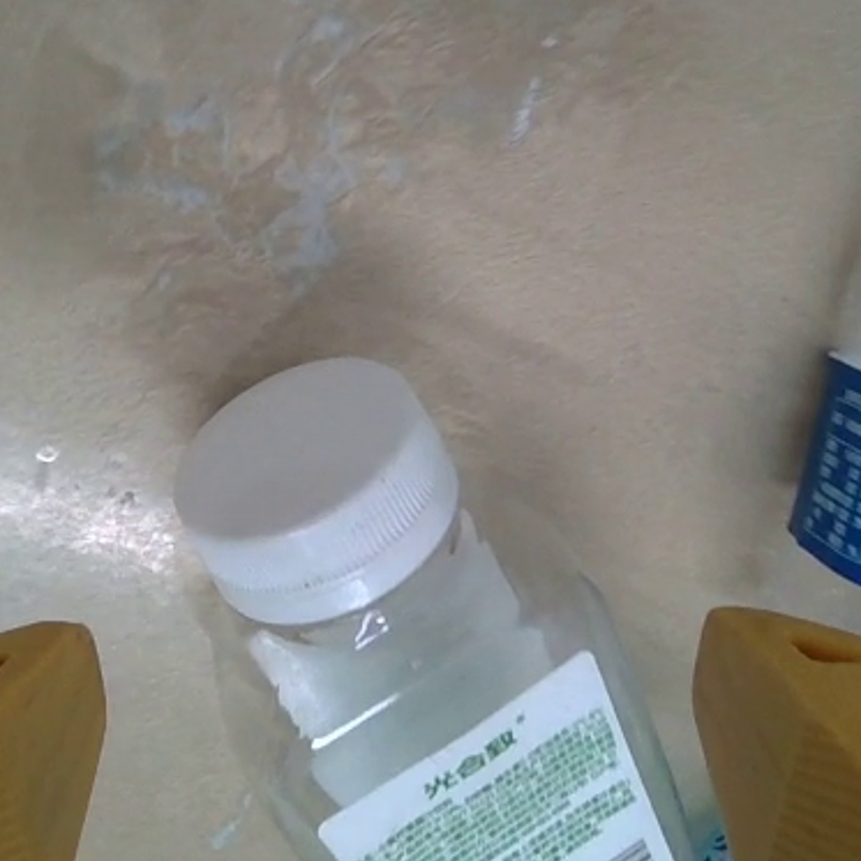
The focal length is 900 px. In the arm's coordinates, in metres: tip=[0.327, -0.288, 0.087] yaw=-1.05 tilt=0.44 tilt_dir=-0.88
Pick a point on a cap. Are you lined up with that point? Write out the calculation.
Cap: at (317, 483)
Where the gripper would land: (292, 503)
Offset right in the image ≈ 0.003 m
Offset up in the image ≈ 0.002 m
Image right, in the arm's axes = (cos(yaw), sin(yaw)) = (cos(-1.05), sin(-1.05)) = (0.498, -0.867)
Image up, in the arm's axes = (-sin(yaw), cos(yaw)) = (0.867, 0.498)
Move = offset right · image right + offset up · image up = 0.003 · (0.498, -0.867) + 0.002 · (0.867, 0.498) = (0.003, -0.002) m
Goal = tip + move = (0.327, -0.288) + (0.003, -0.002) = (0.330, -0.290) m
Length of the move = √(0.003² + (-0.002)²) = 0.004 m
Lined up (within 0.02 m)? 0.004 < 0.02, so yes
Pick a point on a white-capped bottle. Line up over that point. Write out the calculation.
White-capped bottle: at (435, 714)
Where the gripper would land: (292, 503)
Offset right in the image ≈ 0.021 m
Offset up in the image ≈ -0.044 m
Image right, in the arm's axes = (cos(yaw), sin(yaw)) = (cos(-1.05), sin(-1.05)) = (0.498, -0.867)
Image up, in the arm's axes = (-sin(yaw), cos(yaw)) = (0.867, 0.498)
Move = offset right · image right + offset up · image up = 0.021 · (0.498, -0.867) + (-0.044) · (0.867, 0.498) = (-0.028, -0.040) m
Goal = tip + move = (0.327, -0.288) + (-0.028, -0.040) = (0.299, -0.328) m
Length of the move = √((-0.028)² + (-0.040)²) = 0.049 m
Lined up before the move (within 0.02 m)? 0.049 ≥ 0.02, so no
